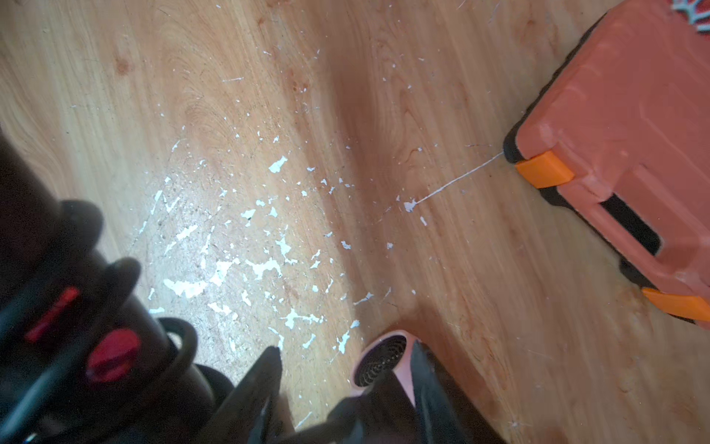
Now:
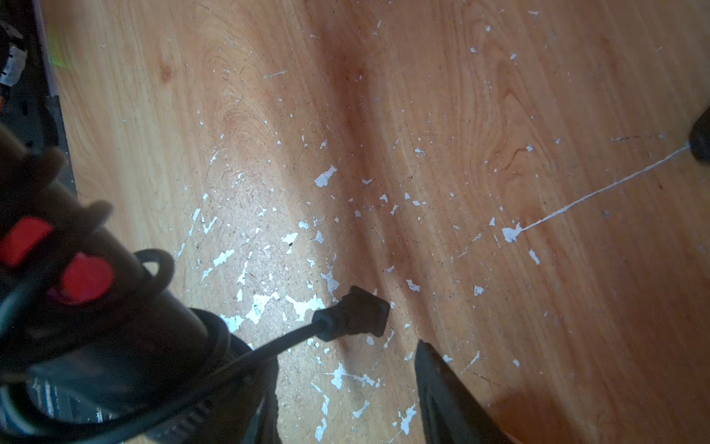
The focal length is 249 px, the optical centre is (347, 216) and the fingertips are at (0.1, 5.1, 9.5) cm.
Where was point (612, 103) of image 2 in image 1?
[465, 123]
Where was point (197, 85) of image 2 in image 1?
[157, 81]
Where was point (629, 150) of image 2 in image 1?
[474, 153]
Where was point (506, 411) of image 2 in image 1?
[408, 324]
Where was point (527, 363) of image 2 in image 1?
[420, 291]
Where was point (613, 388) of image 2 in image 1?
[468, 300]
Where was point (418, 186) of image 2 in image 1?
[348, 173]
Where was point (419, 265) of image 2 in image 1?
[350, 230]
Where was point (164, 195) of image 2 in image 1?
[123, 178]
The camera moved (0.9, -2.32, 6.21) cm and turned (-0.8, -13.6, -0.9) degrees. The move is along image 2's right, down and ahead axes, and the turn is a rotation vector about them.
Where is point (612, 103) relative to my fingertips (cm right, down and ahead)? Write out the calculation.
Match in image 1: (465, 123)
Lens distortion: small
Corrected for the turn = (465, 123) rotated by (0.8, 13.6, 0.9) degrees = (551, 106)
Shift in x = 551 - 612 = -61 px
Pixels from centre = 551 - 347 = 204 px
Depth = (focal length * move right - pixels from centre * move ahead) / shift = (249 * 0.9 - 204 * 6.21) / (-61) = (224.1 - 1266.84) / (-61) = -1042.74 / (-61) = 17.1 cm
Right of the camera: about 18.3 cm
Down from the camera: about -7.3 cm
Offset = (right, down, depth) - fingertips = (18.3, -7.3, 17.1) - (0.1, 5.1, 9.5) = (18.2, -12.4, 7.6) cm
Between the fingers? no
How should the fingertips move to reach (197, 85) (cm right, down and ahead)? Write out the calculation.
Match in image 1: (157, 81)
Lens distortion: small
Corrected for the turn = (157, 81) rotated by (0.8, 13.6, 0.9) degrees = (238, 92)
Shift in x = 238 - 197 = 41 px
Pixels from centre = 238 - 347 = -109 px
Depth = (focal length * move right - pixels from centre * move ahead) / shift = (249 * 0.9 - (-109) * 6.21) / 41 = (224.1 - (-676.89)) / 41 = 900.99 / 41 = 22.0 cm
Right of the camera: about -13.3 cm
Down from the camera: about -10.8 cm
Offset = (right, down, depth) - fingertips = (-13.3, -10.8, 22.0) - (0.1, 5.1, 9.5) = (-13.4, -15.9, 12.5) cm
Between the fingers? no
